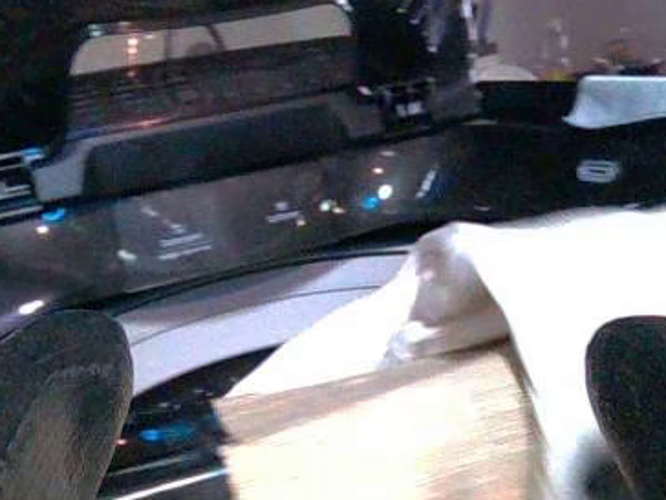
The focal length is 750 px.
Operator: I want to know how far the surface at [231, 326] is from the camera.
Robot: 675 mm
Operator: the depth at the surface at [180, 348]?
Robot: 658 mm
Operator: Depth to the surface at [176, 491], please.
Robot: 186 mm
